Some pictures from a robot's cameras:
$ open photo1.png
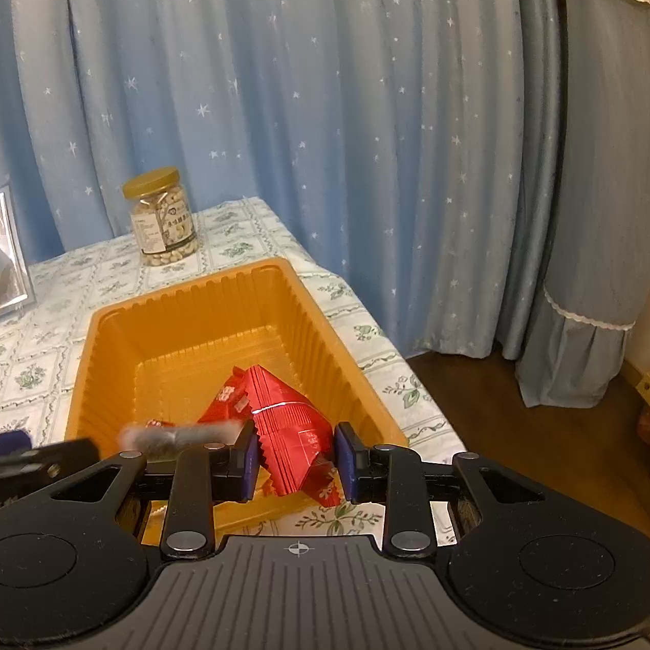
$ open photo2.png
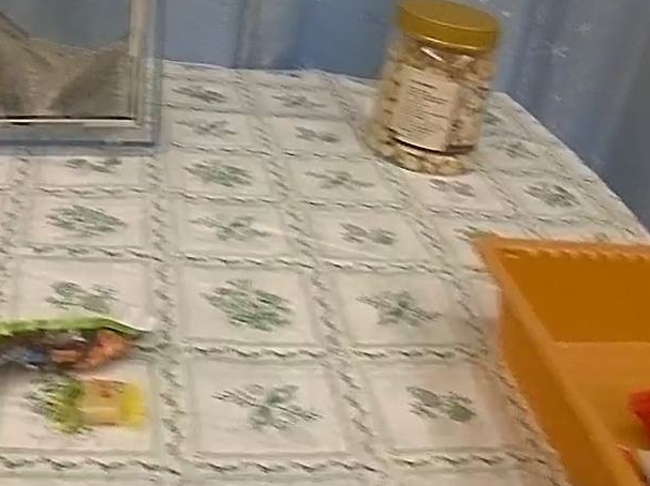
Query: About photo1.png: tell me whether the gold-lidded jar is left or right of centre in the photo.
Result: left
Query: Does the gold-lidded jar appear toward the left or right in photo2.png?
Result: right
